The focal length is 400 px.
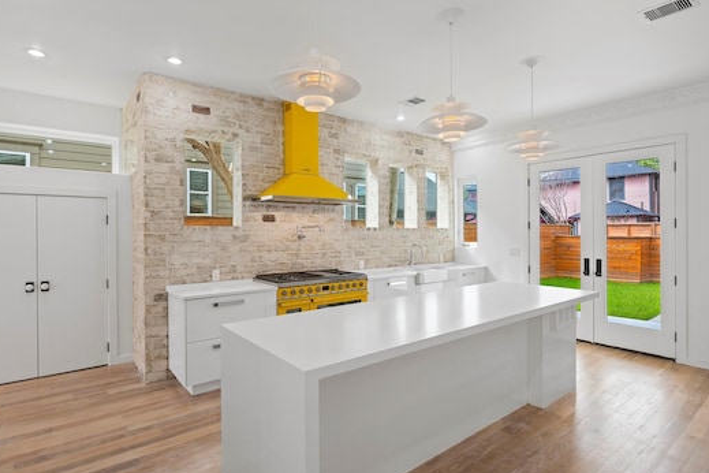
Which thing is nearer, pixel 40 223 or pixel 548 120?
pixel 40 223

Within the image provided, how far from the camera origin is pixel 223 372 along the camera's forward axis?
89.2 inches

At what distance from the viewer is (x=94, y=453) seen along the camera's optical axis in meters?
2.64

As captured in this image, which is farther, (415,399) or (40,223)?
(40,223)

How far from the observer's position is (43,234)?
157 inches

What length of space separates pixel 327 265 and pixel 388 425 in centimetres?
300

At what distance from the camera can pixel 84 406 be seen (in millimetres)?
3338

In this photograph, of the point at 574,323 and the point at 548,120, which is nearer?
the point at 574,323

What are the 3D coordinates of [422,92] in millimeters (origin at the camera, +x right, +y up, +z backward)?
(754, 1613, -4493)

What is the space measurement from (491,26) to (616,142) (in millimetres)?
2823

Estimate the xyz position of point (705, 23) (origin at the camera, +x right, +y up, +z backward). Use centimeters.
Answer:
(259, 158, -305)

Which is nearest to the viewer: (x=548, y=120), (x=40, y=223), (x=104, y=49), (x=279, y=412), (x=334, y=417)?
(x=279, y=412)

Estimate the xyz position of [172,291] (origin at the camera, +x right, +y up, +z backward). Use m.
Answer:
(-1.71, -0.51, -3.74)

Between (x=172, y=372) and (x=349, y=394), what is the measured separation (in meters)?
2.52

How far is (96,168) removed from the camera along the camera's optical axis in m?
4.97

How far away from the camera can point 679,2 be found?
2.74 meters

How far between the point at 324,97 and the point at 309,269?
3227mm

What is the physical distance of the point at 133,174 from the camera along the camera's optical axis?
4.35m

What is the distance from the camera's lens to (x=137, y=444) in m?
2.75

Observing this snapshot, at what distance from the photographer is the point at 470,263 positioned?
6665 mm

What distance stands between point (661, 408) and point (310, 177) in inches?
151

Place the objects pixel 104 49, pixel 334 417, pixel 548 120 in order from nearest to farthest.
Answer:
pixel 334 417 < pixel 104 49 < pixel 548 120

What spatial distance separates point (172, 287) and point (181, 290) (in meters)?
0.17
